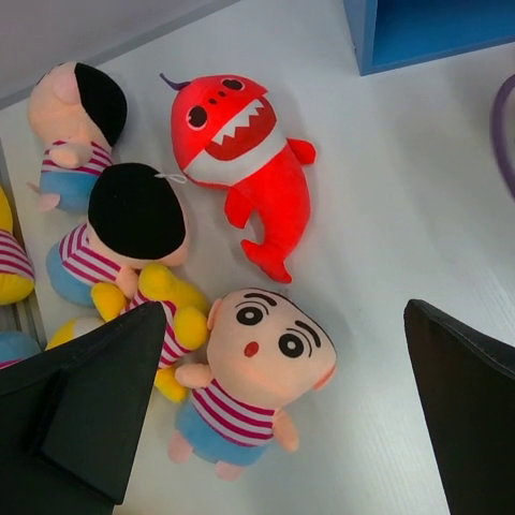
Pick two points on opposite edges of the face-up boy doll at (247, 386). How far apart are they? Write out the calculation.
Actual size ≈ 16.2 cm
Endpoints: (210, 461), (290, 301)
Size in the image = √((290 - 210)² + (461 - 301)²) = 179 px
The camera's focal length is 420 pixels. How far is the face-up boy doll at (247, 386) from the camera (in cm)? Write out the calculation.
Distance = focal length · actual size / size in the image = 420 · 16.2 / 179 = 38.0 cm
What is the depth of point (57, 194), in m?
0.441
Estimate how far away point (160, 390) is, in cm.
41.5
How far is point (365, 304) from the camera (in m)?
0.443
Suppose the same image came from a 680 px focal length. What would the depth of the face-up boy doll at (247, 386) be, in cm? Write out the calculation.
Distance = focal length · actual size / size in the image = 680 · 16.2 / 179 = 61.5 cm
